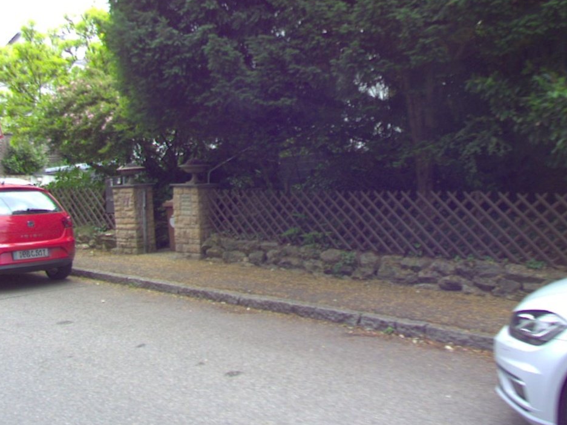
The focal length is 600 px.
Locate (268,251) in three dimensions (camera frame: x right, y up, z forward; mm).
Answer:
(-202, -533, 8729)

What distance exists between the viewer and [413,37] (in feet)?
20.4

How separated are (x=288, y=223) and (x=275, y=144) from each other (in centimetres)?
118

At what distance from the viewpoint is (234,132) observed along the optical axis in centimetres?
867

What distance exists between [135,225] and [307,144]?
4.01 meters

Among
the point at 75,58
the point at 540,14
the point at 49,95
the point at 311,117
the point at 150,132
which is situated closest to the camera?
the point at 540,14

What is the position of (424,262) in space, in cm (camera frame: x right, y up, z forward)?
(165, -56, 710)

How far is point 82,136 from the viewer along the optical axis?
38.6ft

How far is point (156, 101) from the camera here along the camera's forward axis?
28.0ft

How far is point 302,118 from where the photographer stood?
8.26 metres

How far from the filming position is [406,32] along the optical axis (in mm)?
6434

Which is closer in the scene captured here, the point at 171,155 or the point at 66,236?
the point at 66,236

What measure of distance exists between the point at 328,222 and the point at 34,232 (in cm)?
400

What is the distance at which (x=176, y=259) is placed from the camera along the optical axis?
972cm

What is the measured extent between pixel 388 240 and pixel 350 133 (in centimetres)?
149

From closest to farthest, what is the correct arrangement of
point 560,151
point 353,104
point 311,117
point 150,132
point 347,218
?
point 560,151 < point 353,104 < point 311,117 < point 347,218 < point 150,132

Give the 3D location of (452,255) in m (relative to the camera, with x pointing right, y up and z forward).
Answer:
(1.96, -0.48, 7.04)

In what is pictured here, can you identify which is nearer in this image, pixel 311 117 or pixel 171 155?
pixel 311 117

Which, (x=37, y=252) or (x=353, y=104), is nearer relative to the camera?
(x=353, y=104)

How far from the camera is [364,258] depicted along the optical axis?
25.2 feet

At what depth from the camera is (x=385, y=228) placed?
7.52 m

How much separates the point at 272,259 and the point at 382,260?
70.6 inches

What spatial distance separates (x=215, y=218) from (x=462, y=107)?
4214mm
